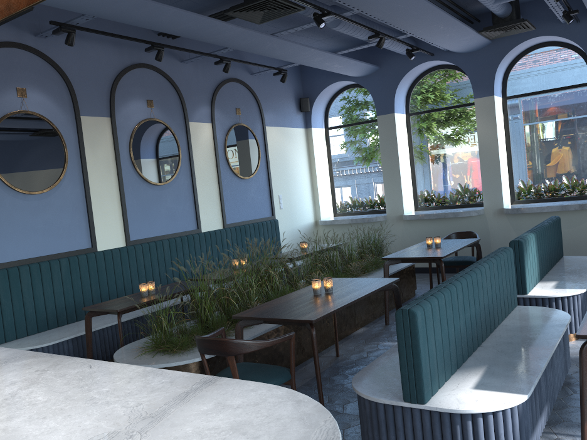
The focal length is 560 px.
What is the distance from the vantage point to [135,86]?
6.86 meters

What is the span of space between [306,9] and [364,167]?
14.2 feet

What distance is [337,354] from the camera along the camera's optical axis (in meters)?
5.24

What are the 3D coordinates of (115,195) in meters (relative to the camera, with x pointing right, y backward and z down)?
(-2.10, -6.51, -0.28)

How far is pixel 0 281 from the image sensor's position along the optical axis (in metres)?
5.26

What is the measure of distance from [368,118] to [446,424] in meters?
7.75

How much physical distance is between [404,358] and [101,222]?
14.7ft

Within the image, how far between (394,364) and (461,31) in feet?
17.2

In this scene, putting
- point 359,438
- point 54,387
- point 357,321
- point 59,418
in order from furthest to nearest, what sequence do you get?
1. point 357,321
2. point 359,438
3. point 54,387
4. point 59,418

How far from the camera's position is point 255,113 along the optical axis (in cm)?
889

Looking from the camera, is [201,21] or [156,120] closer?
[201,21]

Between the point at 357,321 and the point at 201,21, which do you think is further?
the point at 357,321

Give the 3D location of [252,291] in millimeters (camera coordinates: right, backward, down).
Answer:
(-374, -5054, 647)

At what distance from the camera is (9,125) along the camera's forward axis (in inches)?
216

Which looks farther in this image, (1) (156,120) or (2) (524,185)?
(2) (524,185)

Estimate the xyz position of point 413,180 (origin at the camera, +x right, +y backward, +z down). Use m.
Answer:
(2.08, -9.64, -0.69)

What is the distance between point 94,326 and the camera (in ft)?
18.3

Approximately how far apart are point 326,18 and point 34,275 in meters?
4.01

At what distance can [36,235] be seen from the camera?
5.66 meters

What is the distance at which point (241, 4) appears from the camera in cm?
552

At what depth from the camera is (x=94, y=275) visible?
20.1 ft

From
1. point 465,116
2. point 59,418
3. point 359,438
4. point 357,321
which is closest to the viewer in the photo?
point 59,418

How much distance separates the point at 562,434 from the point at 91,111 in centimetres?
551
